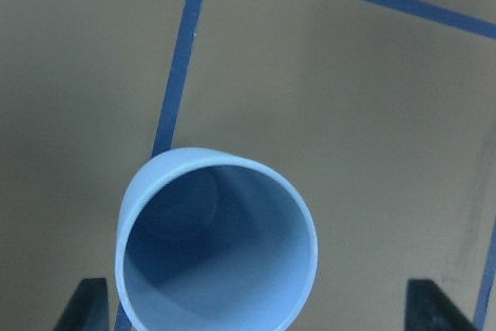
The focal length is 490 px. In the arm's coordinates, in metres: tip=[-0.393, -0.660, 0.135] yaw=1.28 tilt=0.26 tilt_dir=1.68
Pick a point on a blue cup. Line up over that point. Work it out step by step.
Blue cup: at (217, 242)
Going straight down, the gripper lands at: (185, 211)
Error right in the image ≈ 0.014 m
Error up in the image ≈ -0.013 m
Image right, in the arm's axes = (cos(yaw), sin(yaw)) = (cos(1.28), sin(1.28)) = (0.287, 0.958)
Image up, in the arm's axes = (-sin(yaw), cos(yaw)) = (-0.958, 0.287)
Move = error right × image right + error up × image up = 0.014 × (0.287, 0.958) + (-0.013) × (-0.958, 0.287) = (0.016, 0.010) m
Goal = tip + move = (-0.393, -0.660) + (0.016, 0.010) = (-0.377, -0.650) m
Length of the move = √(0.016² + 0.010²) = 0.019 m
Already lined up (within 0.02 m)? 0.019 < 0.02, so yes
